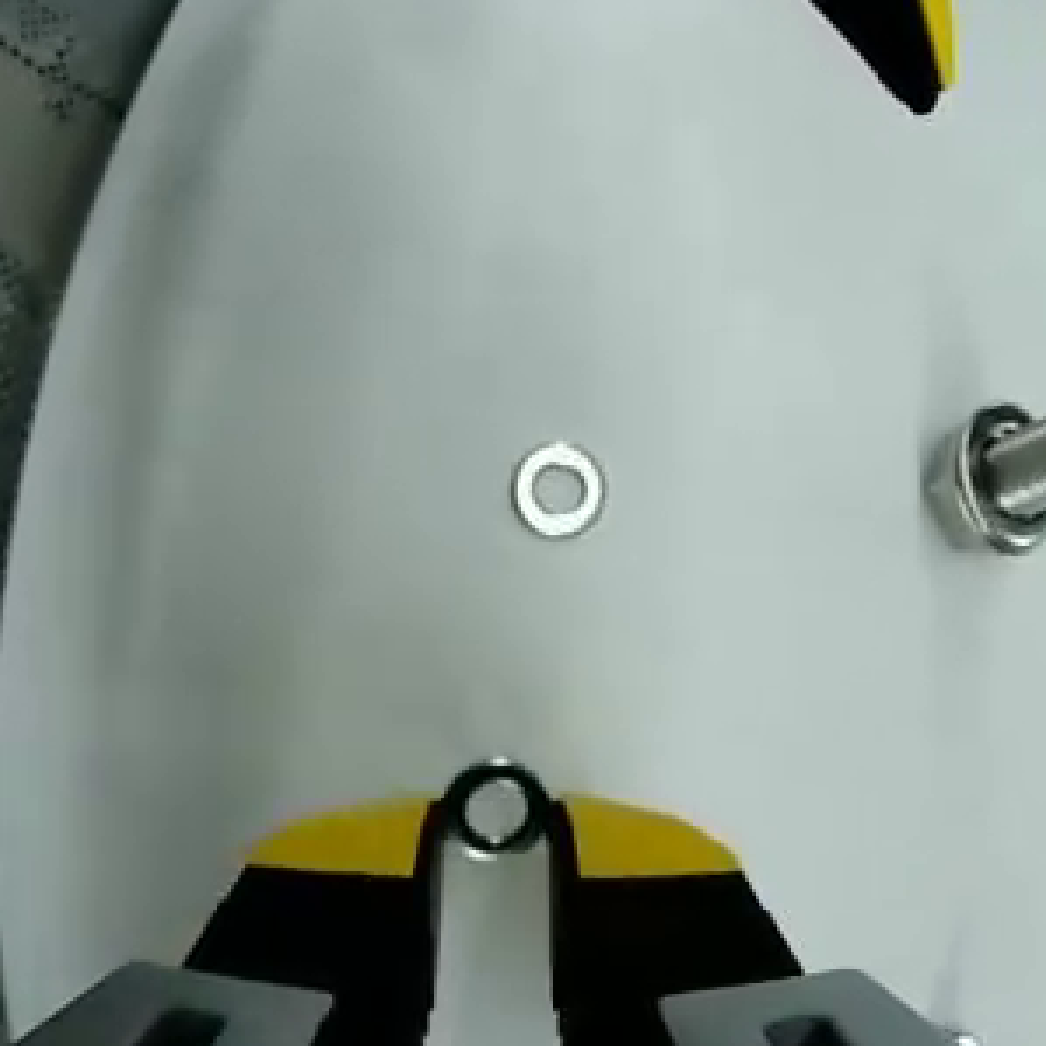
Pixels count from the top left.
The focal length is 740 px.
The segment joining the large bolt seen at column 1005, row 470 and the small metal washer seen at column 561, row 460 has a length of 10.2 cm.
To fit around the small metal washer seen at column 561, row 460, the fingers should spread 1.9 cm.
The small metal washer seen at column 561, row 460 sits 15.5 cm from the camera.
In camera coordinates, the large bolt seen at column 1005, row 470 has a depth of 13.3 cm.
